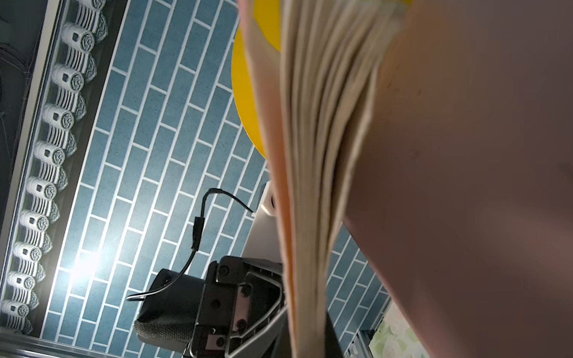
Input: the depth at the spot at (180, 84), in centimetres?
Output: The camera is 55.1 centimetres from the spot at (180, 84).
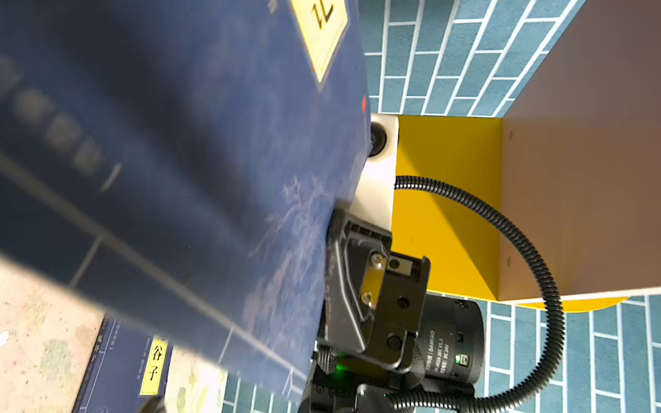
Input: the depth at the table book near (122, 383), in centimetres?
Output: The camera is 37.0 centimetres from the table book near (122, 383).
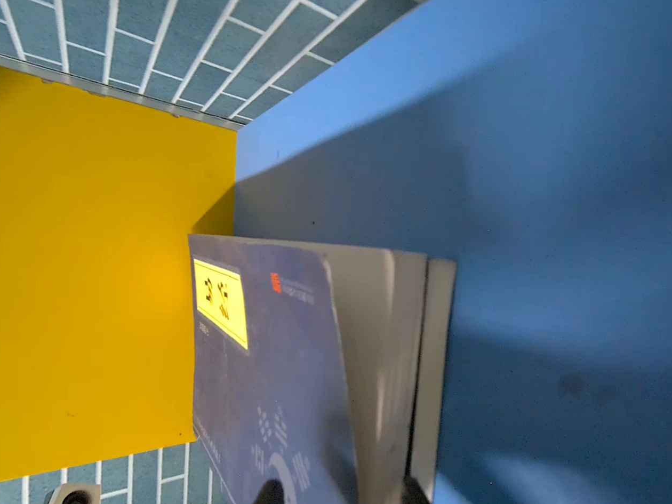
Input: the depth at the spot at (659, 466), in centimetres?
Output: The camera is 6.1 centimetres from the spot at (659, 466).
